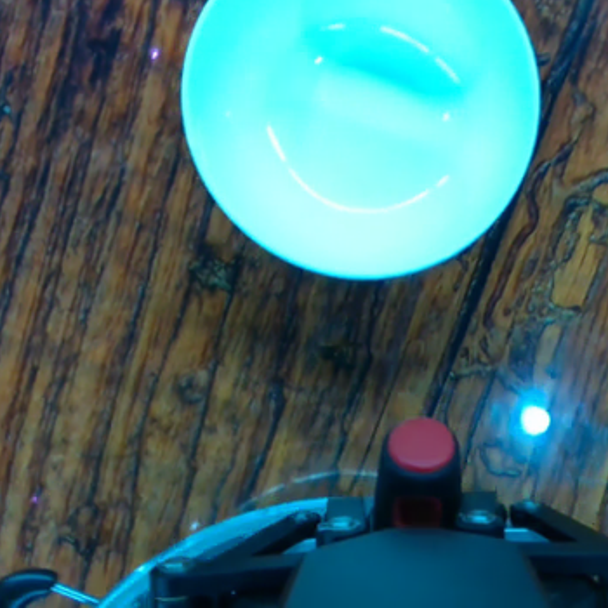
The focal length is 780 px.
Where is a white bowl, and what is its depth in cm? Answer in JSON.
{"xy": [360, 85], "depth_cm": 40.3}
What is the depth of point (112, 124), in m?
0.404
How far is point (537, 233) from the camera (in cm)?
42.4
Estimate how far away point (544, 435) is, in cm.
42.7
